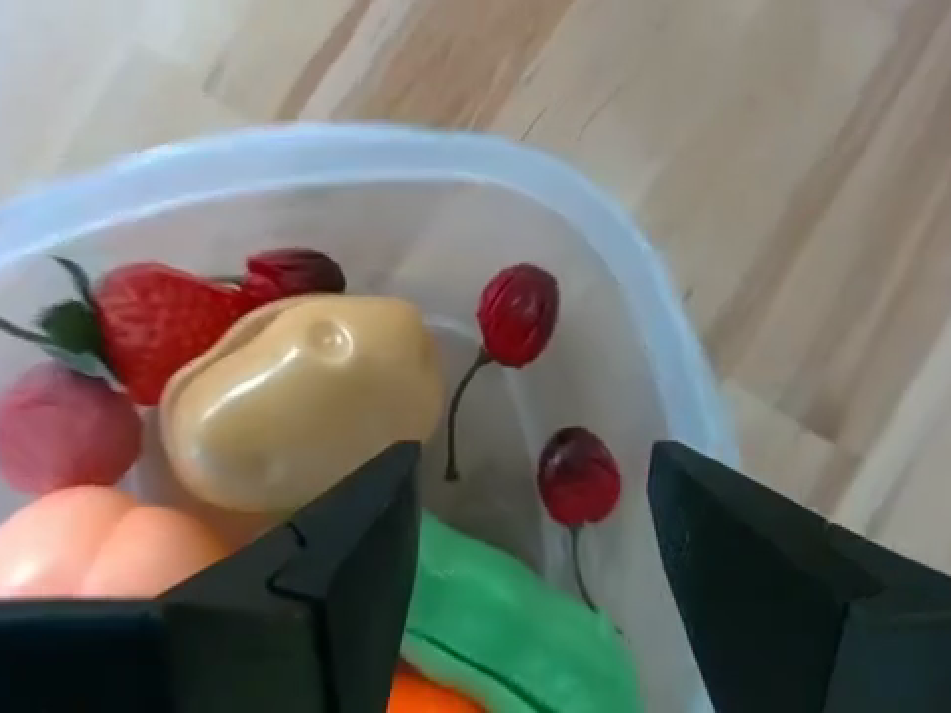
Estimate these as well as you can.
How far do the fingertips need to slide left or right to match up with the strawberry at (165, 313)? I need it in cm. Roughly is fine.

8 cm to the left

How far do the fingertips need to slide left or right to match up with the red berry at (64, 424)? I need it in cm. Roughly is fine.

10 cm to the left

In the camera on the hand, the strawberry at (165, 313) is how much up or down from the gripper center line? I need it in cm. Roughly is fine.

2 cm up

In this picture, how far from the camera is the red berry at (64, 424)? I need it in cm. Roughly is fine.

13 cm

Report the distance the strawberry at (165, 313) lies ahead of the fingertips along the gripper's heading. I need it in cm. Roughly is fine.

3 cm

